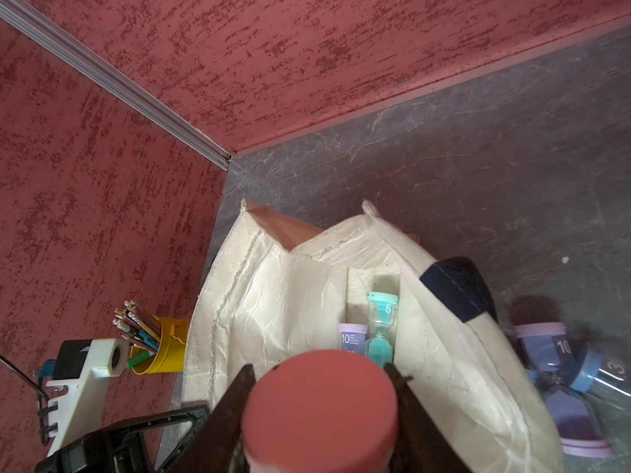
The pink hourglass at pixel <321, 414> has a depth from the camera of 69 millimeters.
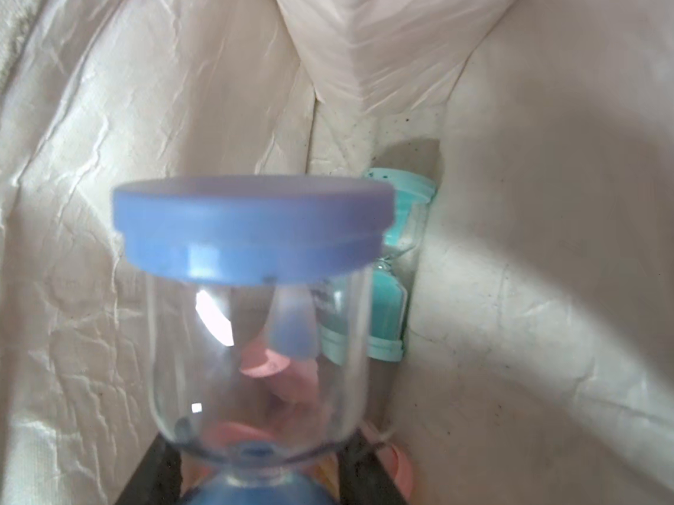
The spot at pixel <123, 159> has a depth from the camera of 139 millimeters.
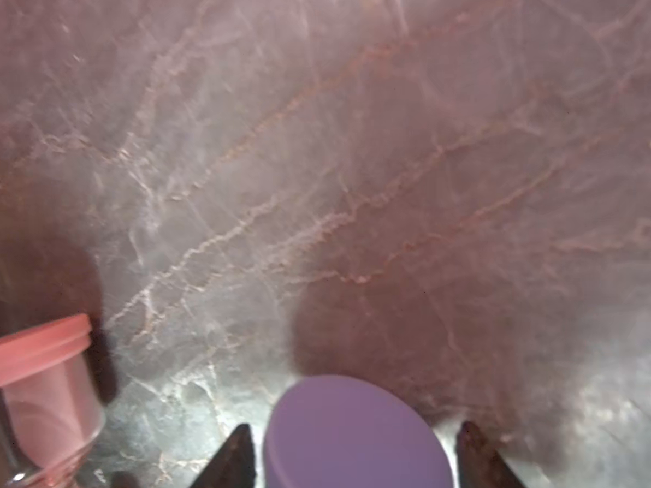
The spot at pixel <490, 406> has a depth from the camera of 94 millimeters.
